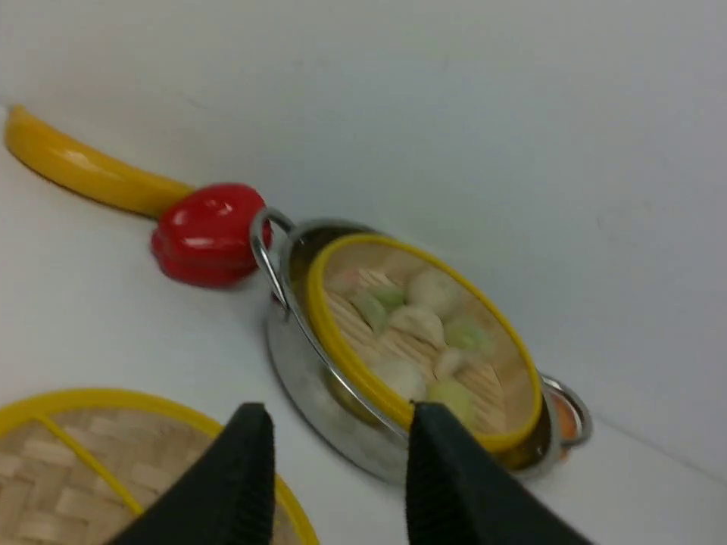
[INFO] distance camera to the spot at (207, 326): 511 mm
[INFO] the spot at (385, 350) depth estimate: 501 mm
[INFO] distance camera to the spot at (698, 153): 625 mm
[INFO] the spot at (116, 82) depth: 551 mm
